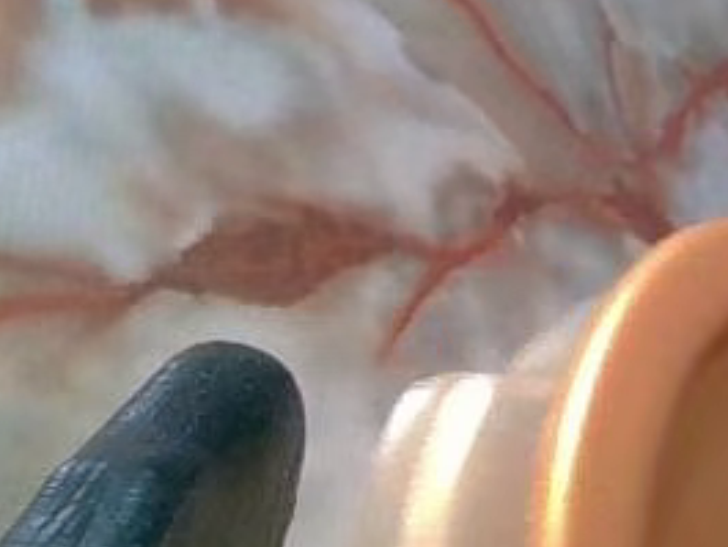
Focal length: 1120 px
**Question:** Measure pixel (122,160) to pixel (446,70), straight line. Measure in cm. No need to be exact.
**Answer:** 7

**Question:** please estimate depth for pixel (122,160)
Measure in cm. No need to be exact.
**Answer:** 14

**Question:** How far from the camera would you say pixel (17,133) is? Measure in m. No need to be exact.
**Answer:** 0.14

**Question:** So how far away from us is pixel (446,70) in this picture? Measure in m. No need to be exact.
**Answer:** 0.19

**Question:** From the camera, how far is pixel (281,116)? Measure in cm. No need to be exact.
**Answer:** 16

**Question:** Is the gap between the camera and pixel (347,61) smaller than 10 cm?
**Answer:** No.

